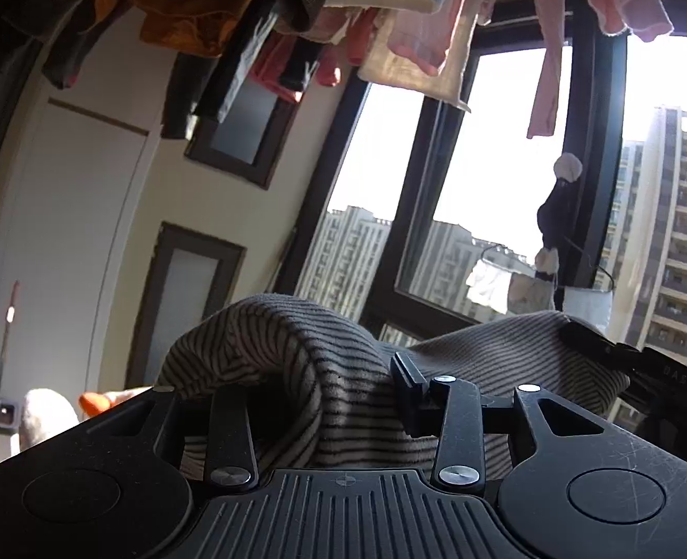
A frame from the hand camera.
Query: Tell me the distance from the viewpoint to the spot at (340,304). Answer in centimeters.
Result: Approx. 175.6 centimeters.
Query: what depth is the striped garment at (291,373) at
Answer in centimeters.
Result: Approx. 10.2 centimeters.
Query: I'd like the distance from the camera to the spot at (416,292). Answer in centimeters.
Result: Approx. 132.3 centimeters.
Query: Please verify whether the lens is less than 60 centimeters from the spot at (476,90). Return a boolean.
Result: False
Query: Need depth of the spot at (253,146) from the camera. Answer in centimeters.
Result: Approx. 170.5 centimeters.
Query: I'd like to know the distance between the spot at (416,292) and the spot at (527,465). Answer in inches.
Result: Approx. 50.4 inches.
